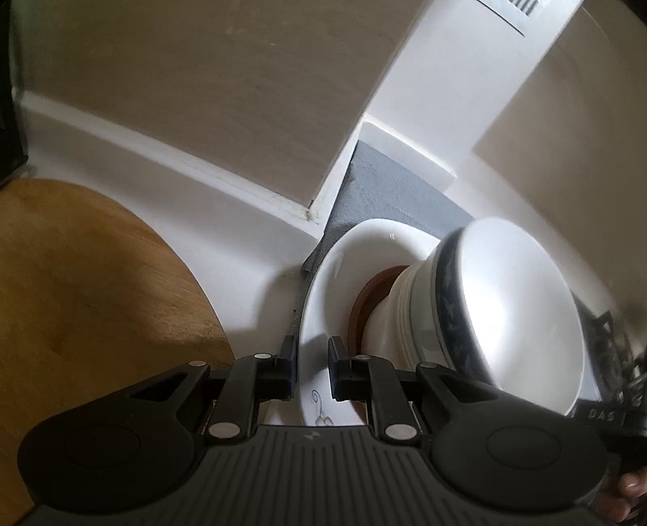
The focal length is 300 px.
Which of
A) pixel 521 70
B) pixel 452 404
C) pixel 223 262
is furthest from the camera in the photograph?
pixel 521 70

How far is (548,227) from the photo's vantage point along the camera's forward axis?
0.491 m

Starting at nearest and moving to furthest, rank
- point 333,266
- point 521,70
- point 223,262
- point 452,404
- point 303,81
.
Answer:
point 452,404, point 303,81, point 333,266, point 223,262, point 521,70

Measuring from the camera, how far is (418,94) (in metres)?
0.300

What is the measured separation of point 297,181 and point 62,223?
0.556 feet

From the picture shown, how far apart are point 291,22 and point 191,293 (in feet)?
0.525

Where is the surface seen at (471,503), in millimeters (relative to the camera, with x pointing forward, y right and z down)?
(36, 28, 41)

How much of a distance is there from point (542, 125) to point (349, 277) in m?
0.502

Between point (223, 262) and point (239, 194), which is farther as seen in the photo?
point (223, 262)

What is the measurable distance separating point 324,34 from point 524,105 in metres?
0.469

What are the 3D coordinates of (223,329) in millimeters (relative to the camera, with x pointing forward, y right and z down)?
(185, -58, 38)

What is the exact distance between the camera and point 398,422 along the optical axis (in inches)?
2.46

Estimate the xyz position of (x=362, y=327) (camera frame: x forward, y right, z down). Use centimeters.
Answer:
(17.6, 2.9, 3.5)

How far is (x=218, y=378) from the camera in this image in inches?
3.46

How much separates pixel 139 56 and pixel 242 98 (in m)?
0.082

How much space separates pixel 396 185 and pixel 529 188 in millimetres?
362

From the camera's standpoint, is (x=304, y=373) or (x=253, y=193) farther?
(x=253, y=193)

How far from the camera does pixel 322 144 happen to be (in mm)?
154

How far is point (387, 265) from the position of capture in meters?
0.188

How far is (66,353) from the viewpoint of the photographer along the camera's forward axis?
0.118 metres

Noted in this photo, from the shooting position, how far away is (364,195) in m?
0.294

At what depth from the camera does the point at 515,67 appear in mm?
229

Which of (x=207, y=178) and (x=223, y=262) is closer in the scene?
(x=207, y=178)
